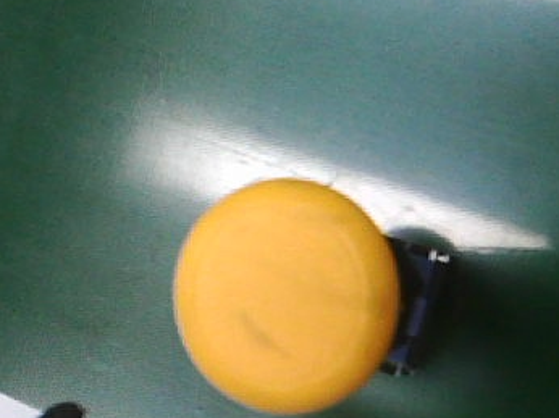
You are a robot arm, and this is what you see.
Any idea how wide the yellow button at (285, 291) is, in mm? 38 mm.
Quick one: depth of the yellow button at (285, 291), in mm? 127 mm.
